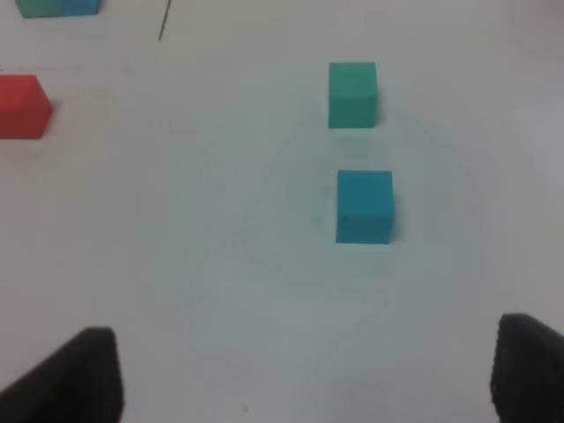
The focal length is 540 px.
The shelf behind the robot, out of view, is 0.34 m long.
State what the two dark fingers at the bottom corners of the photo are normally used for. They are normally used for gripping and picking up objects.
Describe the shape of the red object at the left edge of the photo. It is a block shaped like a cube.
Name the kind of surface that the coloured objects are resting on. A plain, pale grey-white surface
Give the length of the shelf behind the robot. The shelf behind the robot is 0.34 m long.
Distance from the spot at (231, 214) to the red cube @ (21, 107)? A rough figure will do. 20cm
